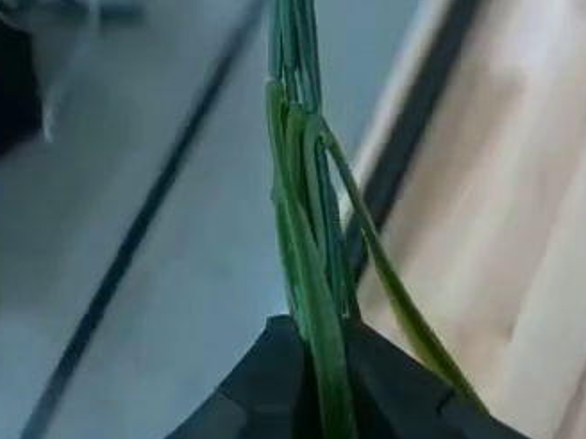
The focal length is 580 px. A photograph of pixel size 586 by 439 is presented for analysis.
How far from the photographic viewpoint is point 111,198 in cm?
179.7

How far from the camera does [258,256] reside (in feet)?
4.79

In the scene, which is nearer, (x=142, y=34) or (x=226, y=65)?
(x=226, y=65)

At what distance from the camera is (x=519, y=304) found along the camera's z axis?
1.043 ft

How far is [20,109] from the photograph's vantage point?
2.09m

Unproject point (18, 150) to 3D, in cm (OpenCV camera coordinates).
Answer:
(-103.3, -25.8, 213.2)

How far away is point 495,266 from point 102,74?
6.422 feet

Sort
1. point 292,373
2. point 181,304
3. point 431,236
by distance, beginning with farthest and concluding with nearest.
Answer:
1. point 181,304
2. point 431,236
3. point 292,373

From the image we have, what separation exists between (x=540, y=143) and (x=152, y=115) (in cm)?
163.1

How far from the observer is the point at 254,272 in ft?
4.76

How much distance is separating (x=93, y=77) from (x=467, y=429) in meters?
2.19

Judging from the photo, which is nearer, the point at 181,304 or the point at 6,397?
the point at 181,304

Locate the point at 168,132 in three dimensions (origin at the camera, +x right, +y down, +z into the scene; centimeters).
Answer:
(-38.3, -26.5, 177.2)

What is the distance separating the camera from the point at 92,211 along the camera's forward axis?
5.966 ft

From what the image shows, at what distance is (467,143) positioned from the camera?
0.37 m

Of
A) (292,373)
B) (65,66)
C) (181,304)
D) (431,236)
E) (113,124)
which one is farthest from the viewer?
(65,66)

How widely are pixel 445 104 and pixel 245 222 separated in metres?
1.16

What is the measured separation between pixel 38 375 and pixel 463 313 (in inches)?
64.75

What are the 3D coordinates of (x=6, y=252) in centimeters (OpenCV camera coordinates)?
(-99.6, 11.5, 195.4)

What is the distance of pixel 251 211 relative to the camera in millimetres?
1522

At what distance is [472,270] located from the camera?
336 millimetres

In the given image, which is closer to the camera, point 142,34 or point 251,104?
point 251,104

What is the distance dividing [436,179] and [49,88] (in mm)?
2122
